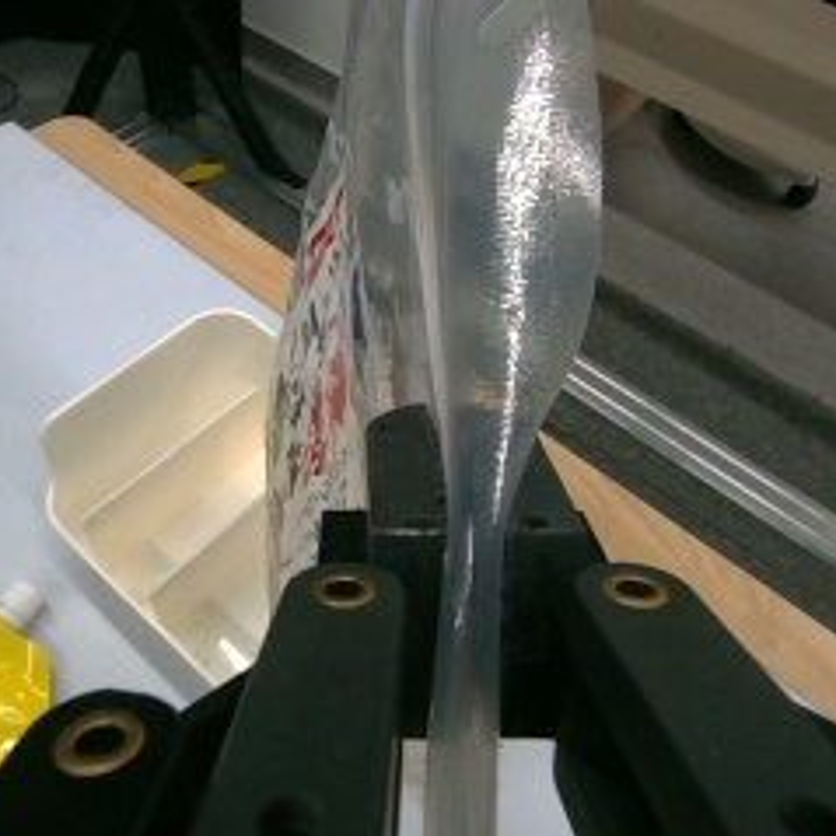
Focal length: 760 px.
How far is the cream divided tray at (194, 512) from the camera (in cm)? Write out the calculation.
Real size: about 16.6 cm
Edge pixels: (152, 661), (160, 343)
Size in the image = sqrt((160 - 152)^2 + (661 - 343)^2) = 318 px
Distance = focal length * real size / size in the image = 760 * 16.6 / 318 = 39.7 cm
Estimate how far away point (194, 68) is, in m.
1.618
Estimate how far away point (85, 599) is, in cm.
40.7
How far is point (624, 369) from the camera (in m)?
1.366
